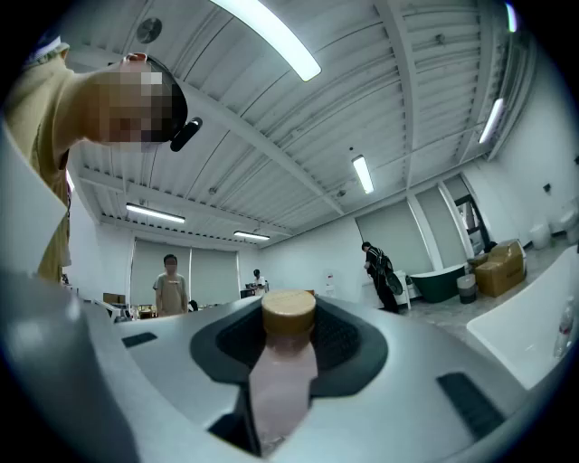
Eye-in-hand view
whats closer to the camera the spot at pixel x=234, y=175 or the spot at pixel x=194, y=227 The spot at pixel x=234, y=175.
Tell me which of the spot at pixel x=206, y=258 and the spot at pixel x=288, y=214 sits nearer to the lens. The spot at pixel x=288, y=214.
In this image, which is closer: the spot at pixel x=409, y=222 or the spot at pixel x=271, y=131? The spot at pixel x=271, y=131.
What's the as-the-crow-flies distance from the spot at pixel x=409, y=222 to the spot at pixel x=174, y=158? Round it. 503 cm.
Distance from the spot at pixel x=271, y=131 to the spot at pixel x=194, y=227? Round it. 338 cm.
